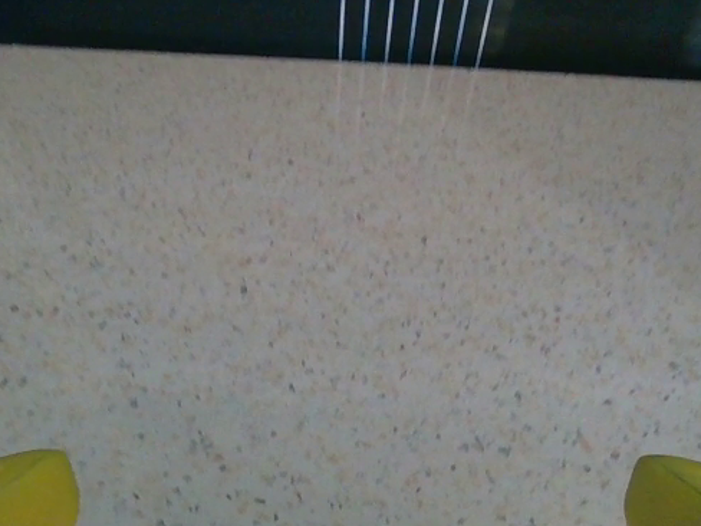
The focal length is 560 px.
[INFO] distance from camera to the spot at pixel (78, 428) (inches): 7.9
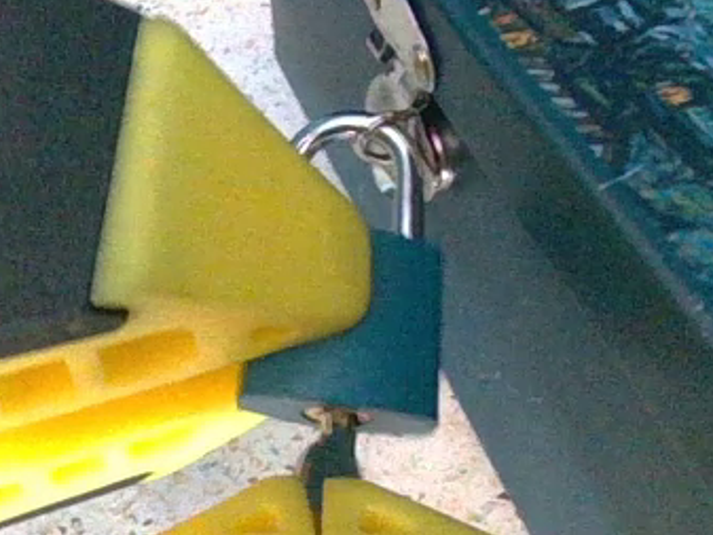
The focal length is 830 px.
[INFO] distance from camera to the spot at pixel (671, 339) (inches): 3.5
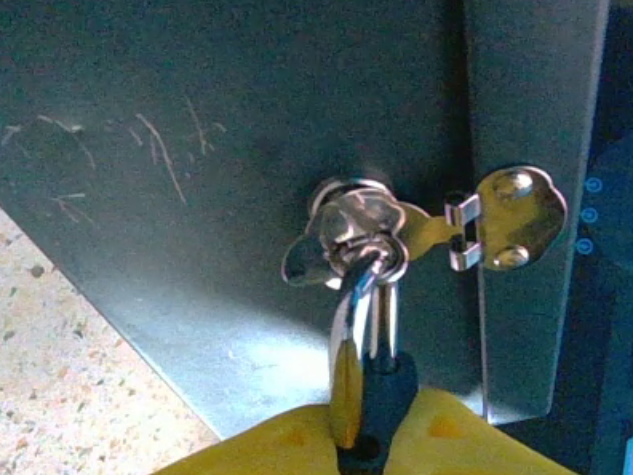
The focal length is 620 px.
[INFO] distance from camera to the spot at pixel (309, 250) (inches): 3.4
